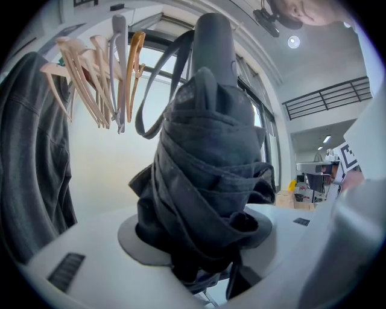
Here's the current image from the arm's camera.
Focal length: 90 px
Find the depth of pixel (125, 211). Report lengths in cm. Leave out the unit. 41.4
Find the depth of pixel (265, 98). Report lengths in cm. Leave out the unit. 196.4
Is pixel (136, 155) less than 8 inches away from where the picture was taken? no
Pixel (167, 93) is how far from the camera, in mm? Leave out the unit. 619
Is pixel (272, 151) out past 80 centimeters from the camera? yes
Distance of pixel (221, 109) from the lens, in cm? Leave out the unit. 6.3
